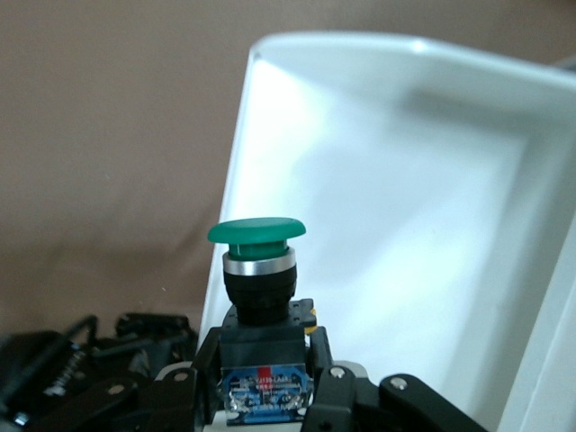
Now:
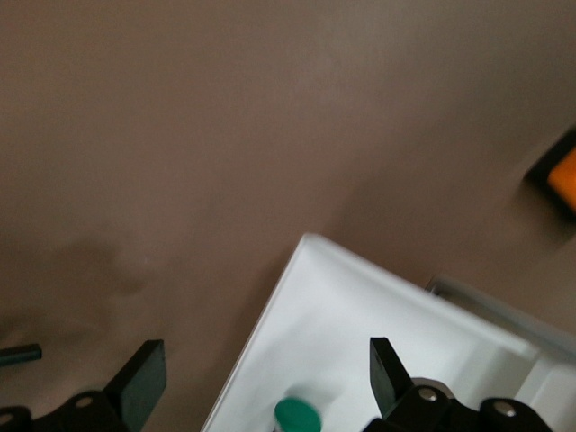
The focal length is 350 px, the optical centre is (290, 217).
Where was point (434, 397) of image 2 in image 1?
on the gripper
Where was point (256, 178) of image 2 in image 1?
[204, 47]
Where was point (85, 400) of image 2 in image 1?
on the gripper
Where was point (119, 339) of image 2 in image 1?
[108, 279]
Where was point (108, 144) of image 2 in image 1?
[23, 53]
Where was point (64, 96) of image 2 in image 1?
out of view
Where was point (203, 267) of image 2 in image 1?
[175, 172]
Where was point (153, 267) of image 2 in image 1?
[119, 187]
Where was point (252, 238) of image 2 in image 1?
[220, 122]
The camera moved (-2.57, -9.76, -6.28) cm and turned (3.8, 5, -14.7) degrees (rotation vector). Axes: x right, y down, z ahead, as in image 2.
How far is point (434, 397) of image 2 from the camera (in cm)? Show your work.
Same point in image 1: it moves with the camera, so can't triangulate
Depth by eye: about 10.1 cm
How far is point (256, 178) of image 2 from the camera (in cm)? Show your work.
Same point in image 1: (204, 47)
Lens distortion: small
Without the rotation = (204, 47) rotated by (-3.8, -5, 14.7) degrees = (217, 52)
Parallax in y = 52 - 178 = -126 px
Pixels from centre = 52 - 217 = -165 px
Depth = (focal length * move down - pixels from centre * move ahead) / parallax = (350 * (-9.76) - (-165) * (-6.28)) / (-126) = (-3416 - 1036.2) / (-126) = -4452.2 / (-126) = 35.3 cm
